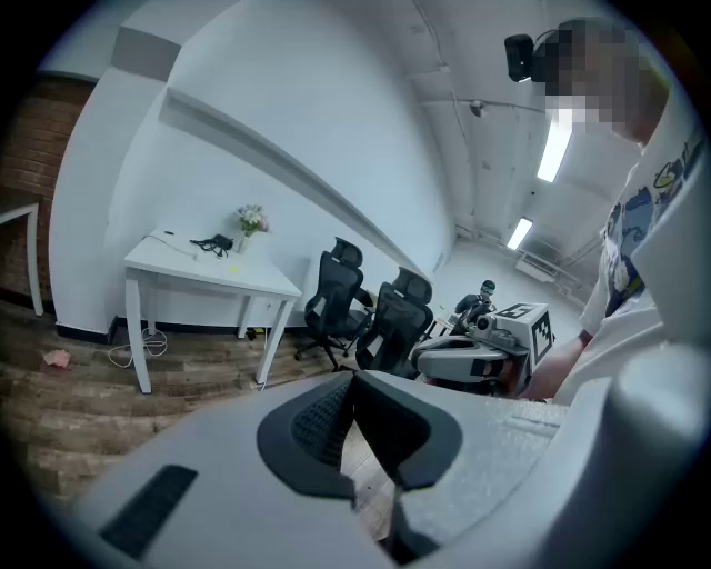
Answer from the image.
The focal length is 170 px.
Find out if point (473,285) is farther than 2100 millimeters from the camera Yep.
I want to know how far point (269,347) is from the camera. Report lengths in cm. The depth is 97.0 centimeters.
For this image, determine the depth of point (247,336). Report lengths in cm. Roughly 137.3 centimeters from the viewpoint.
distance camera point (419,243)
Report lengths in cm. Depth: 279.6 centimeters.
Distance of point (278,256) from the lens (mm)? Around 1346 millimeters.
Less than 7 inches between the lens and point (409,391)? Yep.
